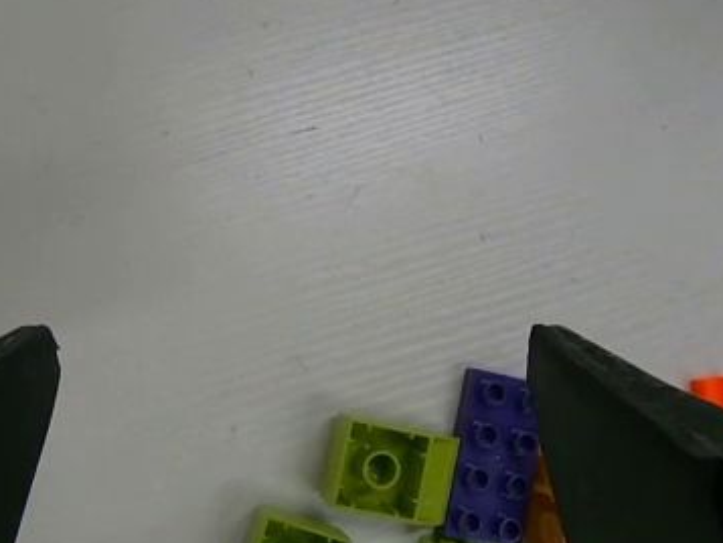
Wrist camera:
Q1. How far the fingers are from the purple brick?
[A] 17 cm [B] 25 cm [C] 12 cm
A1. A

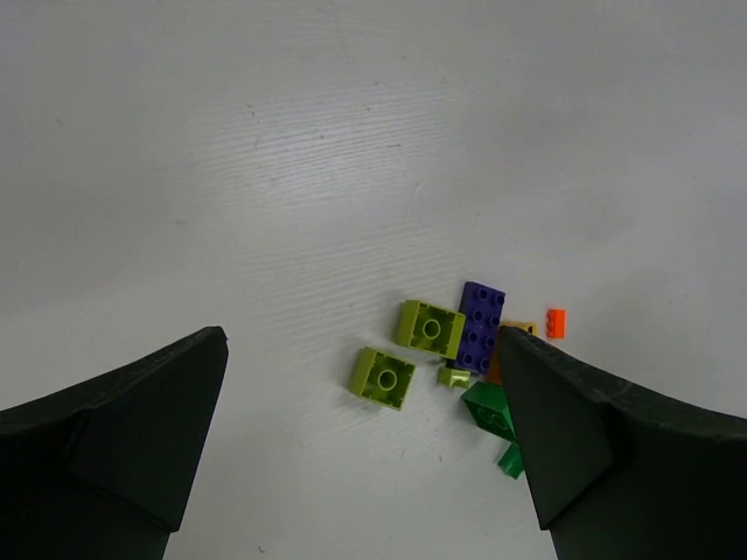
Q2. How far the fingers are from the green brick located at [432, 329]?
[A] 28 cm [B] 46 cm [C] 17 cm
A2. C

